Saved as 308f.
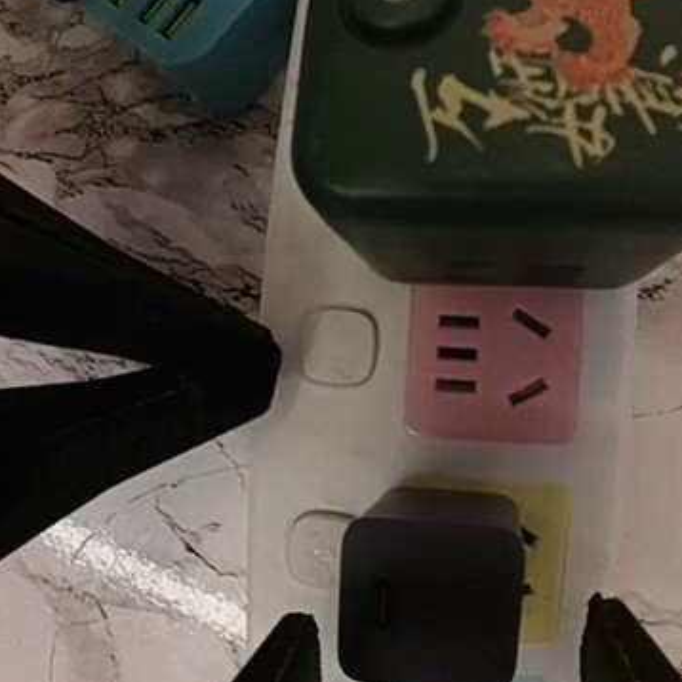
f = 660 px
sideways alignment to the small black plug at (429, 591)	Left 0.2 cm.
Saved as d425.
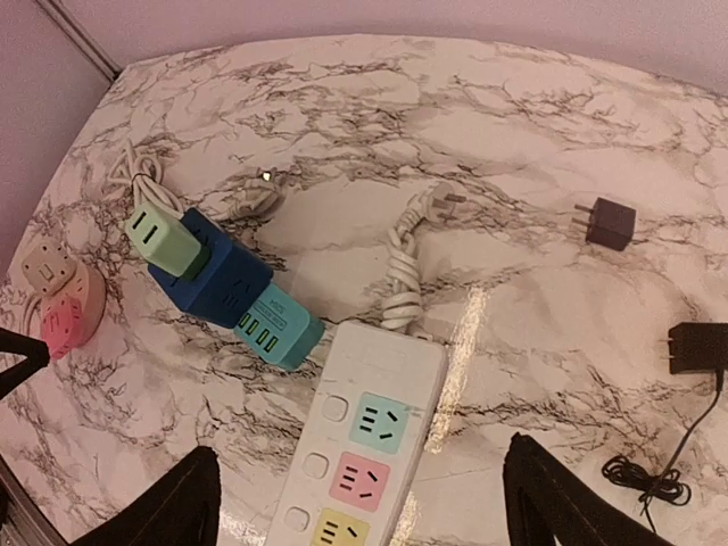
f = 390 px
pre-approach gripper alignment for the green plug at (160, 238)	Left 11.2 cm; up 1.3 cm.
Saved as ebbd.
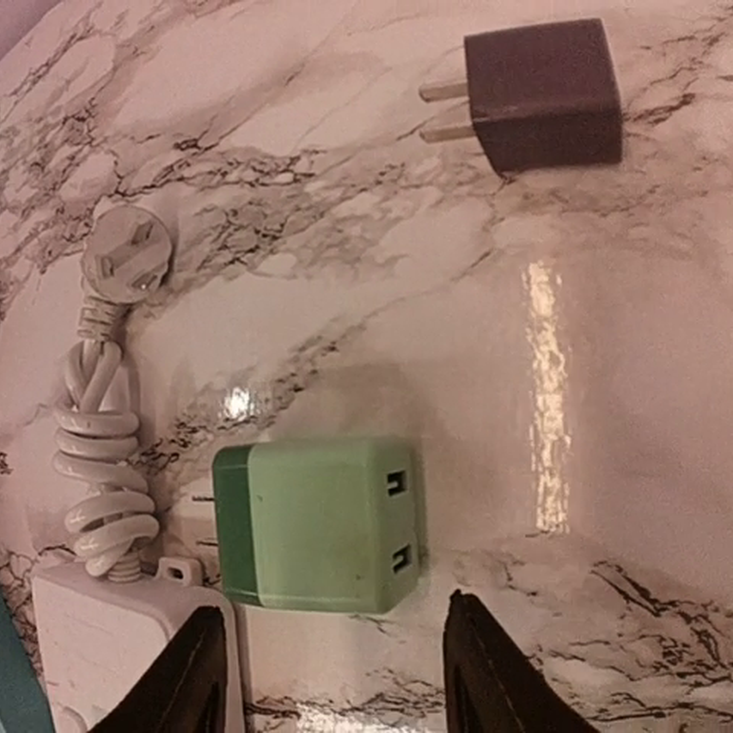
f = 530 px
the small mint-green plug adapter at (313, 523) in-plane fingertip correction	Left 0.3 cm; up 0.7 cm.
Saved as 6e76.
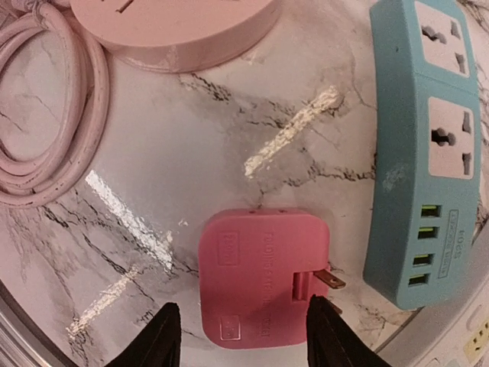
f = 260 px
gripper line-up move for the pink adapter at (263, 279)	Right 0.9 cm; up 0.7 cm.
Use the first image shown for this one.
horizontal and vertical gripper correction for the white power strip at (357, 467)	Left 1.7 cm; up 0.3 cm.
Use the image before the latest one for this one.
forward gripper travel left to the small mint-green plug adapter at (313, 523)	2.4 cm.
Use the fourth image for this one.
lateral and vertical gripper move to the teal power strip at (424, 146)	Right 7.5 cm; up 6.2 cm.
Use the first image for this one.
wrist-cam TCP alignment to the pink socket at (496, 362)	Right 1.1 cm; up 2.2 cm.
